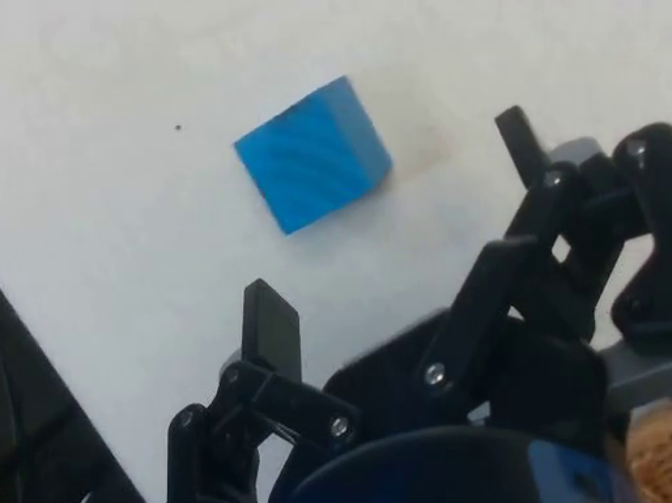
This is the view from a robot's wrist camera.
Question: Width of the blue block @ (317, 157) please. In mm, please.
Answer: 64 millimetres.

Question: How far off is the blue block @ (317, 157) from whoever took this picture in mm?
Answer: 352 millimetres.

